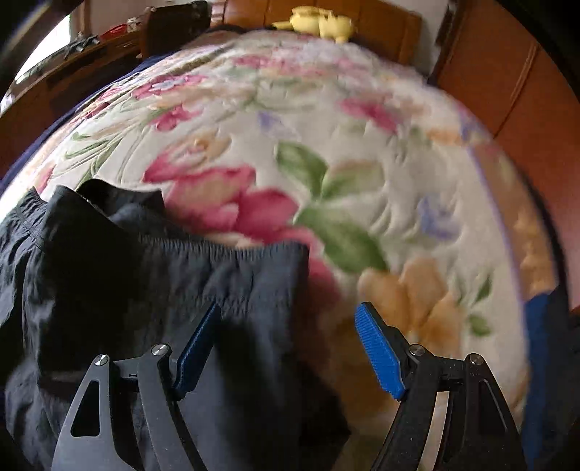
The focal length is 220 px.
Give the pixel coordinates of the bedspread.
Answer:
(363,162)

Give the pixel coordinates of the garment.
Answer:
[144, 289]

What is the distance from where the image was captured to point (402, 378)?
0.060 meters
